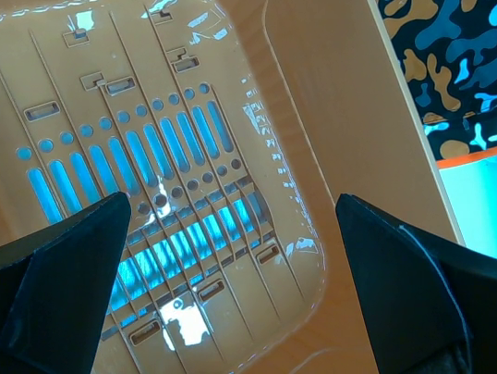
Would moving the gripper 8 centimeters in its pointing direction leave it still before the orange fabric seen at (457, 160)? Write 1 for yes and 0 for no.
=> 1
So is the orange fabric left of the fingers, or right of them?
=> Right.
